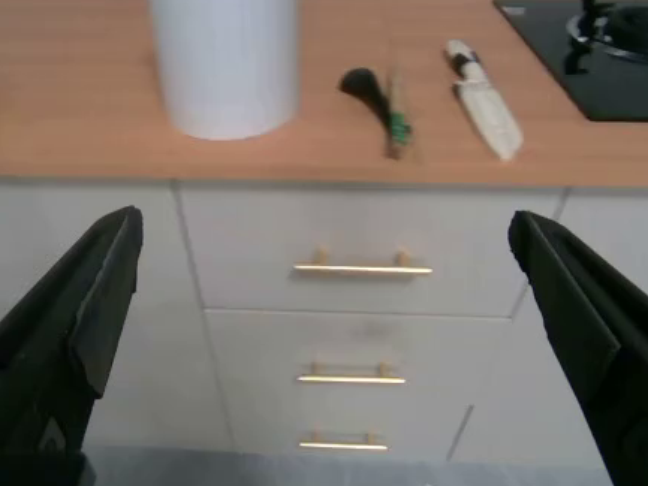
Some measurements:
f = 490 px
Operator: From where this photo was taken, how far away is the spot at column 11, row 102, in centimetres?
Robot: 51.1 centimetres
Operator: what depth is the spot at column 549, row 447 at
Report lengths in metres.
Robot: 0.864 metres
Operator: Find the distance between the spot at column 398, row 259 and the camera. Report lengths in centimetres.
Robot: 53.3 centimetres
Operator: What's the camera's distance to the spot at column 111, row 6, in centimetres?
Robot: 76.6 centimetres
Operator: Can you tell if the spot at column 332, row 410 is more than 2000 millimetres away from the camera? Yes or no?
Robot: no
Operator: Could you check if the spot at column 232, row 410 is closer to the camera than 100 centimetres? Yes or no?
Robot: yes
